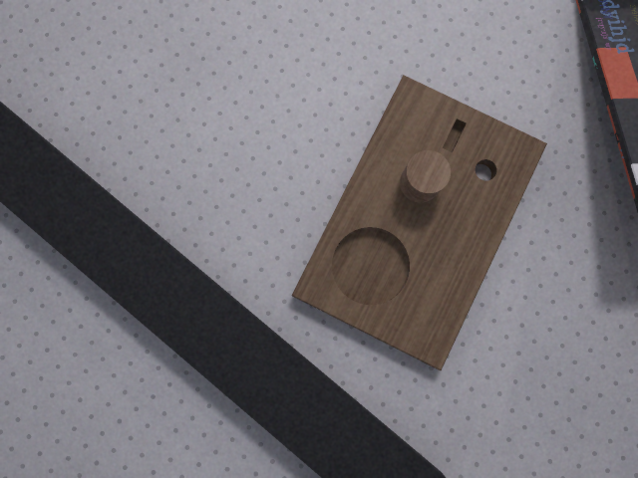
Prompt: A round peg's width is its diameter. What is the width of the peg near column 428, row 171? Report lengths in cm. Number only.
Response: 2

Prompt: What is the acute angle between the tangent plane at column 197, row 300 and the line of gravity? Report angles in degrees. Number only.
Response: 90

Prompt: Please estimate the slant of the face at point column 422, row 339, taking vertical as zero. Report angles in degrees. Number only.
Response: 90

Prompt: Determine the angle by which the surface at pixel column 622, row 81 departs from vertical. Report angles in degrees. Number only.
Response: 72

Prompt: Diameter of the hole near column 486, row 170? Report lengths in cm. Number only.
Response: 1

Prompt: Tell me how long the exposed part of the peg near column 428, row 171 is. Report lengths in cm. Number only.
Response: 2

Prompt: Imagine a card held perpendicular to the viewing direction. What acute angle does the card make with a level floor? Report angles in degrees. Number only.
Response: 7

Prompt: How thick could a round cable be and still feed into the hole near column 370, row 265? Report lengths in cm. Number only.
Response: 3

